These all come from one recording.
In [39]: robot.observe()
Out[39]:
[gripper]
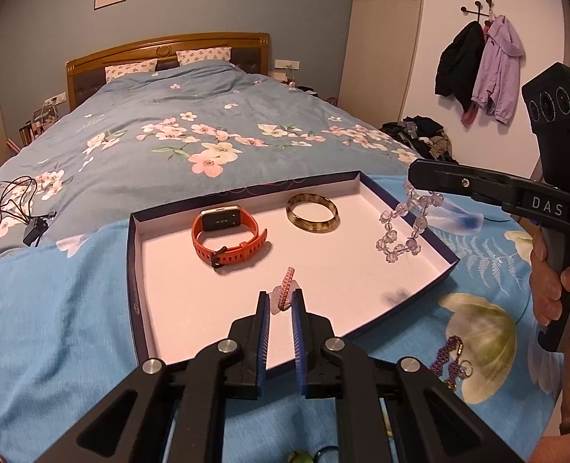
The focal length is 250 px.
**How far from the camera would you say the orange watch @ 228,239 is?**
244 millimeters

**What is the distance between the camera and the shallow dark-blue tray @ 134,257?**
188 millimeters

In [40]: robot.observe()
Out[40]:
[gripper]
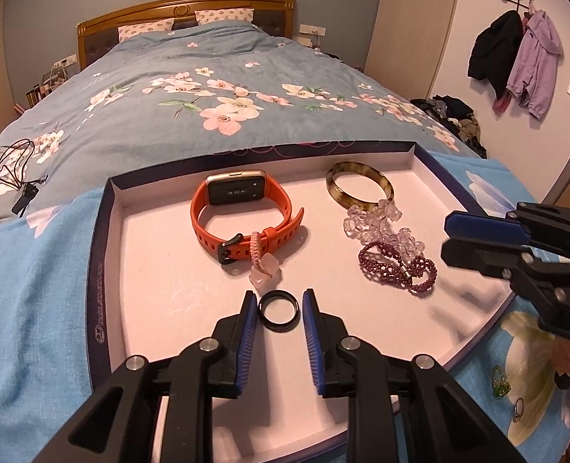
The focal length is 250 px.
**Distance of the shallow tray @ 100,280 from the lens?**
102 millimeters

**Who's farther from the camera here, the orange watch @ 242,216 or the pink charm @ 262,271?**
the orange watch

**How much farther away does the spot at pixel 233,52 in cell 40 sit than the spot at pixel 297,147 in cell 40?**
850 millimeters

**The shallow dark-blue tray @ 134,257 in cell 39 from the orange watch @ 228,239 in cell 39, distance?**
95 millimeters

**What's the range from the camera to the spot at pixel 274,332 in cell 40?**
121 millimeters

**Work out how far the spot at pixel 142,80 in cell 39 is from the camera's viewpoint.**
1268 millimeters

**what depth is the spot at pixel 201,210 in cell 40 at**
159 millimeters

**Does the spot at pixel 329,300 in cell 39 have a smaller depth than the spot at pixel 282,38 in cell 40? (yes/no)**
yes

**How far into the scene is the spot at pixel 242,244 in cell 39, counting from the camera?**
214 millimeters

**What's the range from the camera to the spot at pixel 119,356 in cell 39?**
136 millimeters

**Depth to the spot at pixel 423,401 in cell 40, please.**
47 millimeters

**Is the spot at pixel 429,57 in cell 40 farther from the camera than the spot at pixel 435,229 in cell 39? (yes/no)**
yes

